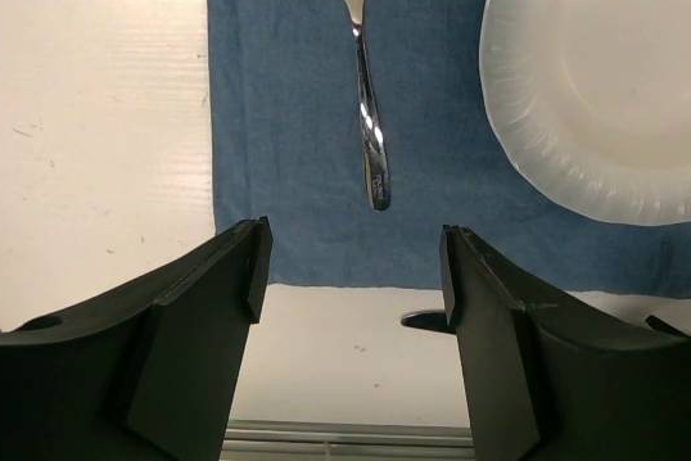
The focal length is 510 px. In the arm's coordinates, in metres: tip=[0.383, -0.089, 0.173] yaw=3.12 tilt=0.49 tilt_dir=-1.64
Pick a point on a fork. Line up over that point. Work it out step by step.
Fork: at (365, 57)
Spot straight below the gripper: (357, 104)
Error right in the image ≈ 0.004 m
Error up in the image ≈ 0.027 m
Image right, in the arm's axes = (cos(yaw), sin(yaw)) = (cos(3.12), sin(3.12)) = (-1.000, 0.022)
Image up, in the arm's axes = (-sin(yaw), cos(yaw)) = (-0.022, -1.000)
Move = error right * image right + error up * image up = 0.004 * (-1.000, 0.022) + 0.027 * (-0.022, -1.000) = (-0.005, -0.027) m
New position = tip + move = (0.383, -0.089) + (-0.005, -0.027) = (0.378, -0.116) m
Length of the move = sqrt((-0.005)^2 + (-0.027)^2) = 0.027 m
Already lined up (within 0.02 m)? 0.027 >= 0.02, so no
